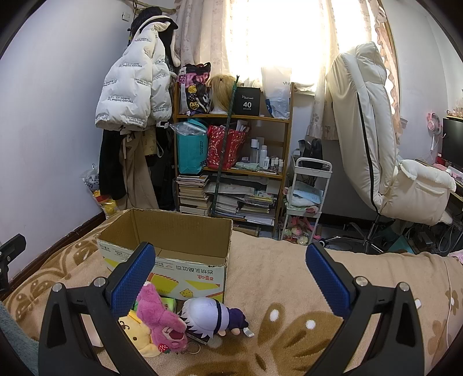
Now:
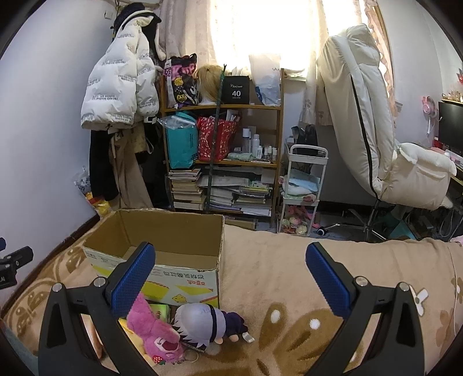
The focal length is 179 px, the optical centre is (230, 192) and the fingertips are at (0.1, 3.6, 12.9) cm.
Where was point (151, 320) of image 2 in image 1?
[161, 310]
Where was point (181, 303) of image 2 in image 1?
[188, 298]
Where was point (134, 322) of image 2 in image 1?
[144, 311]
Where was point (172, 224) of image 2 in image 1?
[183, 224]
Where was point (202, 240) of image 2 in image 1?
[211, 240]
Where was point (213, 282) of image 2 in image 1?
[221, 278]
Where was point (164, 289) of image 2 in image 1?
[174, 283]
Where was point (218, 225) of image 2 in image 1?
[227, 227]
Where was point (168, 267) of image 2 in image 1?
[180, 261]
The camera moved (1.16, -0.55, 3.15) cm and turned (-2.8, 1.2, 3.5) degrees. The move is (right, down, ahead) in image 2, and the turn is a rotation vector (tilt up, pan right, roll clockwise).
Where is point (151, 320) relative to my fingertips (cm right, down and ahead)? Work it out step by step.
In image 1: (161, 310)
Lens distortion: too large to triangulate
Estimated depth ~ 17.0 cm
Right of the camera ~ -10.2 cm
Down from the camera ~ 16.6 cm
Offset = (right, down, depth) - fingertips = (-10.2, 16.6, 17.0) - (0.1, 3.6, 12.9) = (-10.3, 13.0, 4.1) cm
If I closed now, would that point be between the fingertips? no
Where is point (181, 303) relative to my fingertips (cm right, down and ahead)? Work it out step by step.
In image 1: (188, 298)
Lens distortion: too large to triangulate
Estimated depth ~ 25.3 cm
Right of the camera ~ -8.3 cm
Down from the camera ~ 19.0 cm
Offset = (right, down, depth) - fingertips = (-8.3, 19.0, 25.3) - (0.1, 3.6, 12.9) = (-8.4, 15.4, 12.4) cm
If I closed now, would that point be between the fingertips? no
